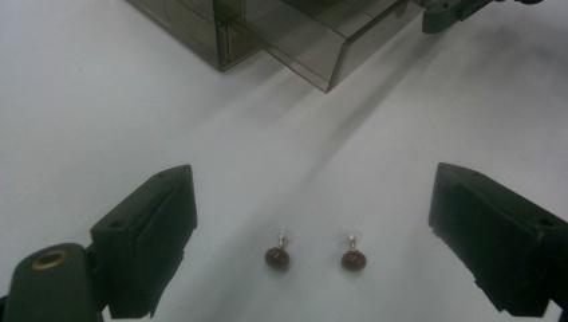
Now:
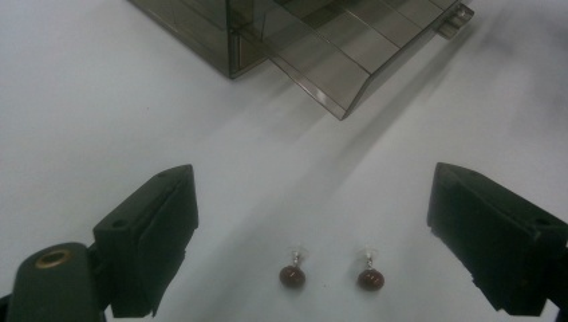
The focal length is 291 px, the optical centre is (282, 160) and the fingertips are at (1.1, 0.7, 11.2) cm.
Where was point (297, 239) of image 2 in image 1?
[284, 224]
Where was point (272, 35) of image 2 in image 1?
[256, 20]
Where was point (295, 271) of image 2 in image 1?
[279, 252]
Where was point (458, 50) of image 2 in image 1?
[441, 39]
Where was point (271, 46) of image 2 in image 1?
[257, 32]
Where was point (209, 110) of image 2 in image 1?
[200, 102]
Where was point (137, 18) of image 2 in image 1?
[130, 14]
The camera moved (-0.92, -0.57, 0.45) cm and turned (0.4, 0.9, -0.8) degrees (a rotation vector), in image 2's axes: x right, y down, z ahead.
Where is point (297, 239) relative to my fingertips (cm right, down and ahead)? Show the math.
In image 1: (284, 224)
Lens distortion: small
With the camera's turn undone = (284, 224) rotated by (-0.4, -0.9, 0.8) degrees = (279, 226)
Disparity in x = 279 - 297 = -18 px
Pixels from centre = 279 - 282 = -3 px
Depth = (focal length × move right - pixels from centre × move ahead) / disparity = (291 × (-0.92) - (-3) × 0.45) / (-18) = (-267.72 - (-1.35)) / (-18) = -266.37 / (-18) = 14.8 cm
Right of the camera = (x - centre x) × depth / focal length = (297 - 282) × 14.8 / 291 = 0.8 cm
Down from the camera = (y - centre y) × depth / focal length = (239 - 160) × 14.8 / 291 = 4.0 cm
From the fingertips = (right, down, depth) - fingertips = (0.8, 4.0, 14.8) - (1.1, 0.7, 11.2) = (-0.3, 3.3, 3.6) cm
Would the fingertips close on that exact spot? no
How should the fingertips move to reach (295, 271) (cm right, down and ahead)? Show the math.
In image 1: (279, 252)
Lens distortion: small
With the camera's turn undone = (279, 252) rotated by (-0.4, -0.9, 0.8) degrees = (273, 254)
Disparity in x = 273 - 295 = -22 px
Pixels from centre = 273 - 282 = -9 px
Depth = (focal length × move right - pixels from centre × move ahead) / disparity = (291 × (-0.92) - (-9) × 0.45) / (-22) = (-267.72 - (-4.05)) / (-22) = -263.67 / (-22) = 12.0 cm
Right of the camera = (x - centre x) × depth / focal length = (295 - 282) × 12.0 / 291 = 0.5 cm
Down from the camera = (y - centre y) × depth / focal length = (271 - 160) × 12.0 / 291 = 4.6 cm
From the fingertips = (right, down, depth) - fingertips = (0.5, 4.6, 12.0) - (1.1, 0.7, 11.2) = (-0.6, 3.9, 0.8) cm
Would the fingertips close on that exact spot? no
